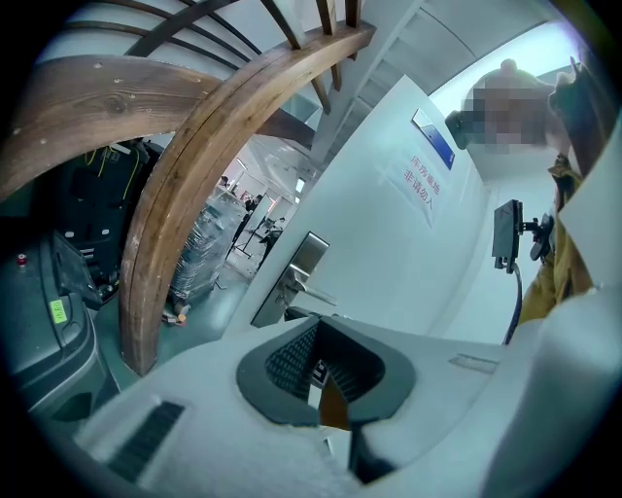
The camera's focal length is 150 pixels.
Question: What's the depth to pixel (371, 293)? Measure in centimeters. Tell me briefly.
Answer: About 47 centimetres from the camera.

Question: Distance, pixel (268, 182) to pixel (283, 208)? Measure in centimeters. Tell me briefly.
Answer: It's about 99 centimetres.

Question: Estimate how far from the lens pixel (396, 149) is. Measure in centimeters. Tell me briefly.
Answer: Looks like 40 centimetres.

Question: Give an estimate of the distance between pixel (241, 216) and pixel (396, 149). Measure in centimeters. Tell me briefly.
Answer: I get 123 centimetres.

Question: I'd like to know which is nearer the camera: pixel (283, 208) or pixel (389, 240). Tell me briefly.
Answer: The nearer one is pixel (389, 240).

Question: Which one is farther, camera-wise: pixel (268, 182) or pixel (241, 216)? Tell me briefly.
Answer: Probably pixel (268, 182).

